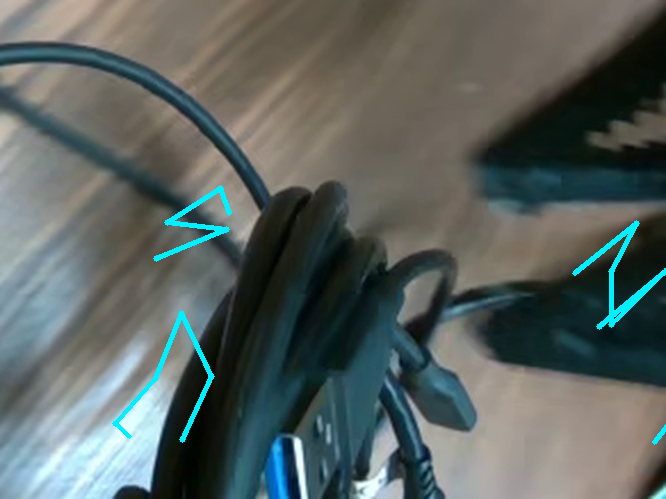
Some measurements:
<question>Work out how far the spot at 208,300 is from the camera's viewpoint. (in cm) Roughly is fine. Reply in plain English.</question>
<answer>The camera is 18cm from the spot at 208,300.</answer>
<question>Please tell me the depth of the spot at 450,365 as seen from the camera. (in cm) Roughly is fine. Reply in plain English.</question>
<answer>That's 25cm.</answer>
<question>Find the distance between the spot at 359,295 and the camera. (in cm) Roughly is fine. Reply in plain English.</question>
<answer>Around 11cm.</answer>
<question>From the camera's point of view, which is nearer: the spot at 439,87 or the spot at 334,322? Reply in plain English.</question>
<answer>It looks like the spot at 334,322 is nearer.</answer>
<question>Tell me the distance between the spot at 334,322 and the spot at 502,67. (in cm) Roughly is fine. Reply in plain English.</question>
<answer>Around 16cm, point to point.</answer>
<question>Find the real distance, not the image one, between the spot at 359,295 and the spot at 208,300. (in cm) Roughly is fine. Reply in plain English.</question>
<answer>The distance is about 7cm.</answer>
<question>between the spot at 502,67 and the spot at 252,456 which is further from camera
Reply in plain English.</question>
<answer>That would be the spot at 502,67.</answer>
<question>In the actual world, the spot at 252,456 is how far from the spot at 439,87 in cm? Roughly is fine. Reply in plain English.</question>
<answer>I get 16cm.</answer>
